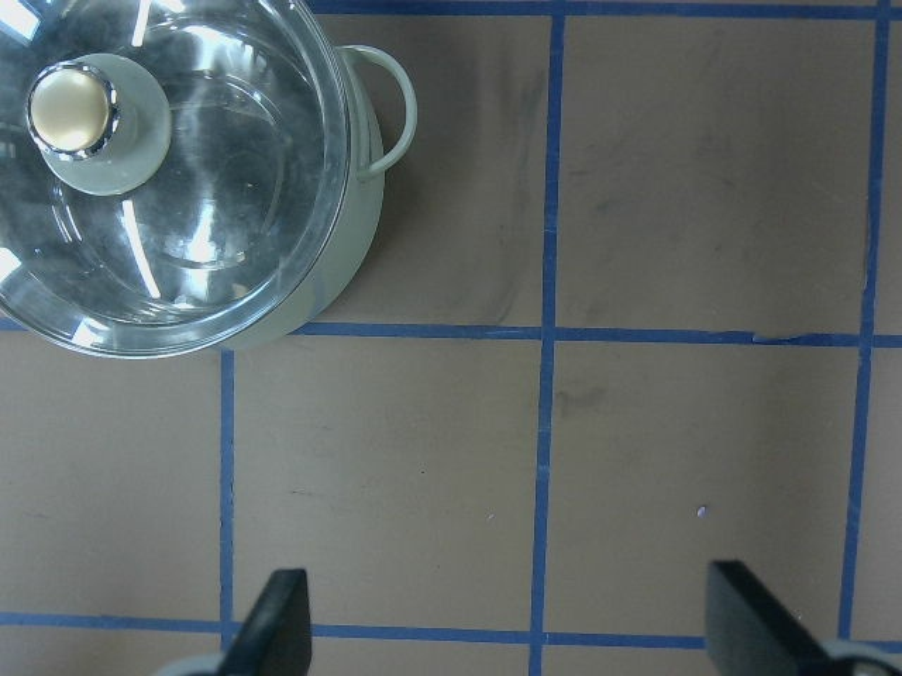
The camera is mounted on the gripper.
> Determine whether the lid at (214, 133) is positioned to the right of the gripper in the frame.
no
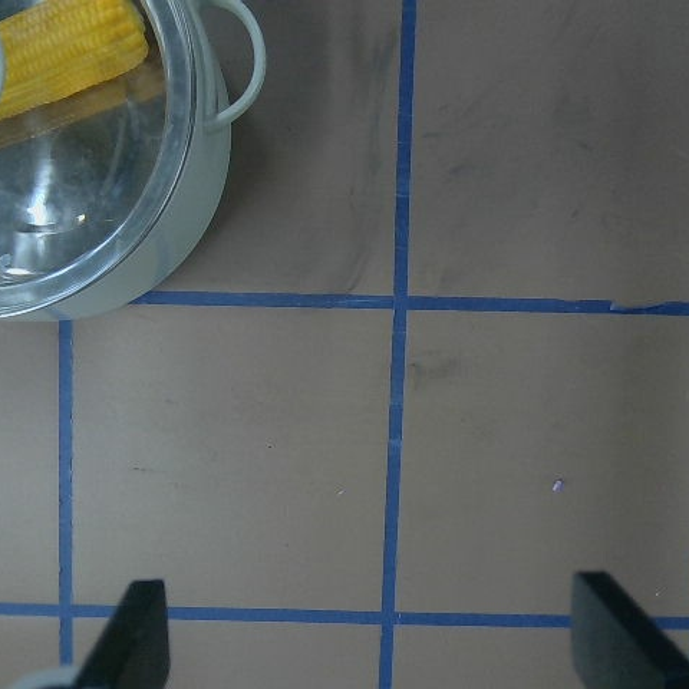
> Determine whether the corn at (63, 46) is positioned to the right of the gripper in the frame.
no
